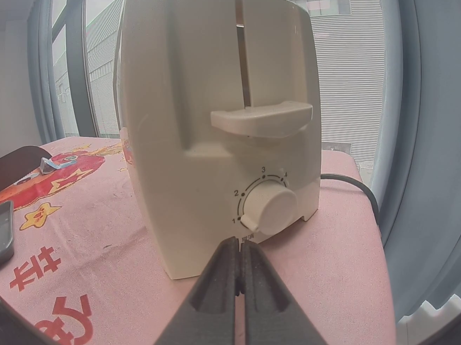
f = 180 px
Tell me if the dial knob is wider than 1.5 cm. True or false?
True
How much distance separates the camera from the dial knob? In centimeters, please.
9.2 cm
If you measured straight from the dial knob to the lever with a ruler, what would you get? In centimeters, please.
4.8 cm
